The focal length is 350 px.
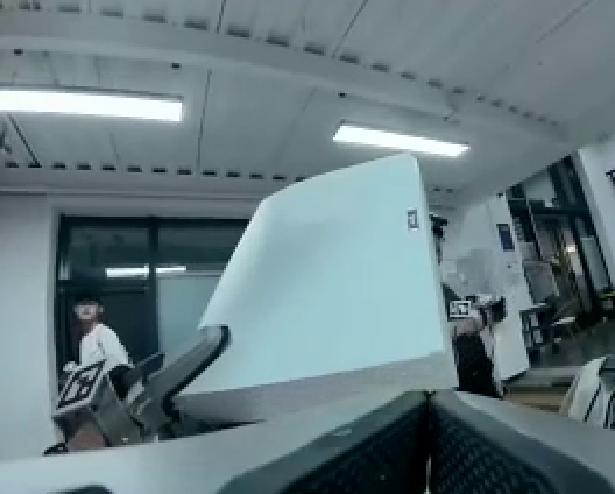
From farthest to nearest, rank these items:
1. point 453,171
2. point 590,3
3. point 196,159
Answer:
point 453,171 > point 196,159 > point 590,3

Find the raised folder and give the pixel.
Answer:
[334,292]

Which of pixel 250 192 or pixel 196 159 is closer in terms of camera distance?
pixel 196 159

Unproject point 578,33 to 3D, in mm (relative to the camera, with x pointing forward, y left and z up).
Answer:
(1904, -2018, 1718)

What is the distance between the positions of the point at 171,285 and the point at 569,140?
5138 millimetres

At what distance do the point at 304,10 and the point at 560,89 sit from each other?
100.43 inches

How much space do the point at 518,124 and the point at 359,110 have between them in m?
1.660

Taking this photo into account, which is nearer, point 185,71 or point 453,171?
point 185,71

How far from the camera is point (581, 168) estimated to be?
4956mm

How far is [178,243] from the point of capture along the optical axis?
4601mm

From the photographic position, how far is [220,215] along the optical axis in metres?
4.739

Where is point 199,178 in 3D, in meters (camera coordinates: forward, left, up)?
(4.136, 1.251, 0.760)

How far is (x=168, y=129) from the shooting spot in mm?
3211

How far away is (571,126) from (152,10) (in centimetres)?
425.4

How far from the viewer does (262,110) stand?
3.034 meters

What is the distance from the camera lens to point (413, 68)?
250.7 cm

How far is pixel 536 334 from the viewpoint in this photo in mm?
4619

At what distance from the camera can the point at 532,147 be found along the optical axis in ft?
12.095
